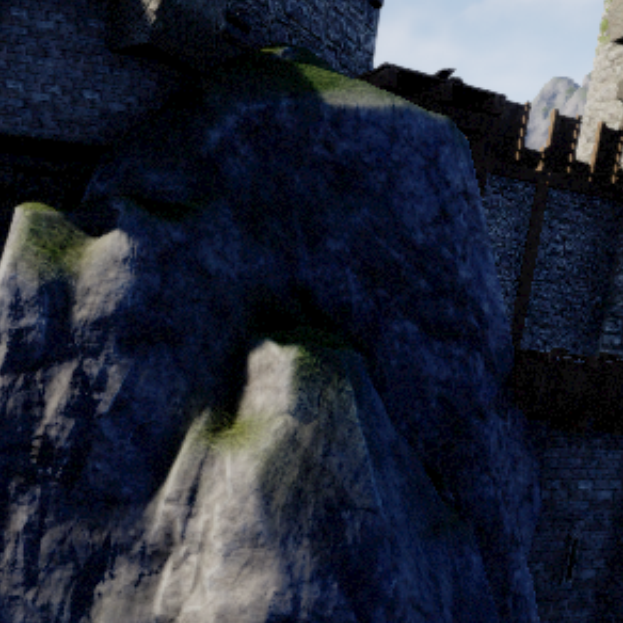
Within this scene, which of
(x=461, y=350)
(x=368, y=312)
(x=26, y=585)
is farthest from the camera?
(x=461, y=350)

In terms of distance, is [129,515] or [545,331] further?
[545,331]

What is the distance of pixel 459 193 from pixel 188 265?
506cm

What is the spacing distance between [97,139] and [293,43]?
17.3 feet

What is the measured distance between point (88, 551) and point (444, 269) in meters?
6.75

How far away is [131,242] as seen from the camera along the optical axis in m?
8.62

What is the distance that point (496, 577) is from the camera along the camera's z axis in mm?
9660

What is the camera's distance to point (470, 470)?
32.9 ft

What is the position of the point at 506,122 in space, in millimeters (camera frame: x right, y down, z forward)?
(5272, -5091, 22096)

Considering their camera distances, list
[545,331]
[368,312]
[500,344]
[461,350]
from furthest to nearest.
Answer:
[545,331], [500,344], [461,350], [368,312]

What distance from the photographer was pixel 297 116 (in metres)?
11.0

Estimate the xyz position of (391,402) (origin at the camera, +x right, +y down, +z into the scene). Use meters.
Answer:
(1.03, 1.29, 9.51)

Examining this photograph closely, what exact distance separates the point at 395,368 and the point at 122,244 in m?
4.09

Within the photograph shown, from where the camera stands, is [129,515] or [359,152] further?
[359,152]

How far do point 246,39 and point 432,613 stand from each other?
374 inches

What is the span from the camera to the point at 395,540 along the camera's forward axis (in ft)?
24.0

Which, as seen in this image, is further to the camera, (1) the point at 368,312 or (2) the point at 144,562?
(1) the point at 368,312

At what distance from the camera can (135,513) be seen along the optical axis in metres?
7.25

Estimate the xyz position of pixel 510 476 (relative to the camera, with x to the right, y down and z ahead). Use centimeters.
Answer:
(294, 258, 1079)

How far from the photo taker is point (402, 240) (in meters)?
10.8

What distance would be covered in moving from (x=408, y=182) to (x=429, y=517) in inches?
209

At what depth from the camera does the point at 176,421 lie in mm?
7795

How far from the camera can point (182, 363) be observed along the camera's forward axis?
8150 mm
